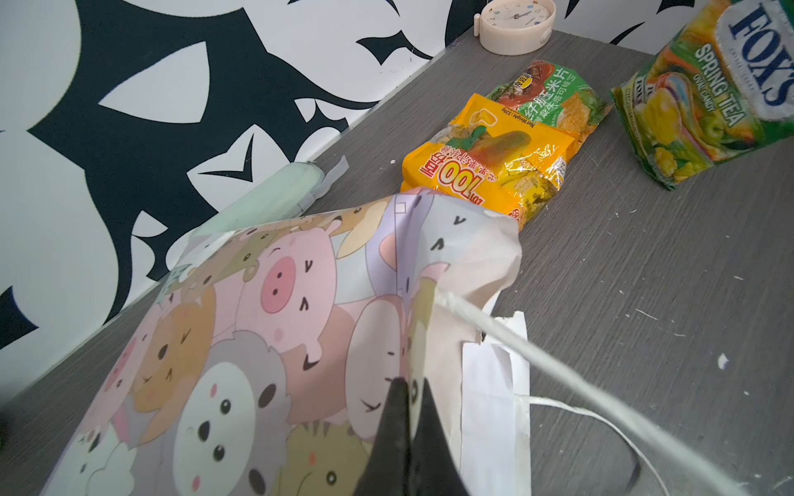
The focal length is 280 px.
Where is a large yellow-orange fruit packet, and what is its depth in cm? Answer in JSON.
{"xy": [497, 159], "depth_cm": 29.7}
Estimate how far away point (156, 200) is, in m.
0.346
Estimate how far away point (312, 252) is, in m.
0.160
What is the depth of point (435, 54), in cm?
55.4
